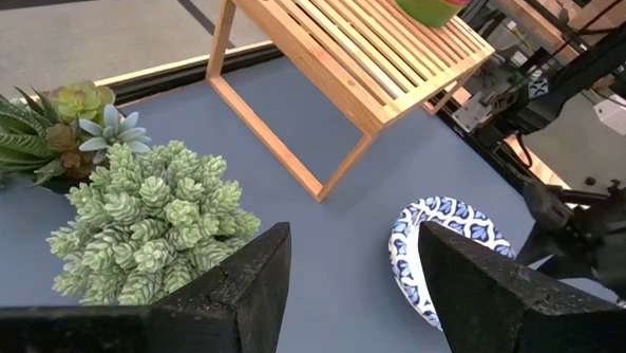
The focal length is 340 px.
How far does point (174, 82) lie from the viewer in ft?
1.617

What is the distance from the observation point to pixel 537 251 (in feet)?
1.252

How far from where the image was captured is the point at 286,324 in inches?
14.83

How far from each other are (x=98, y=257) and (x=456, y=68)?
512 millimetres

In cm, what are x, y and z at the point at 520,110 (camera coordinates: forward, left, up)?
(62.1, -38.8, 12.3)

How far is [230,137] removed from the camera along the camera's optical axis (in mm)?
491

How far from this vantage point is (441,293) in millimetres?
87

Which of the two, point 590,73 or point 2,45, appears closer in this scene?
point 590,73

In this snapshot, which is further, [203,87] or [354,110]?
[203,87]

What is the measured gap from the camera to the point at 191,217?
0.815ft

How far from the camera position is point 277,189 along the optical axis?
1.558 ft

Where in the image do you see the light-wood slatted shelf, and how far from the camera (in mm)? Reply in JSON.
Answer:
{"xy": [342, 48], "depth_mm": 418}

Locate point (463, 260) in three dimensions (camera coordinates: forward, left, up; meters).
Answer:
(0.076, -0.034, -0.019)

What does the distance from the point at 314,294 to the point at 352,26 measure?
34.6 cm

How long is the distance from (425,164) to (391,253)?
0.279 m

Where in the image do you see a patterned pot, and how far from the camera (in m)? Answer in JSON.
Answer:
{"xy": [152, 217], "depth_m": 0.260}

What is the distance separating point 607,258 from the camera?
13.66 inches

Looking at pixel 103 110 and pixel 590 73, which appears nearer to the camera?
pixel 103 110

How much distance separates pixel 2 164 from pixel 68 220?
0.081m
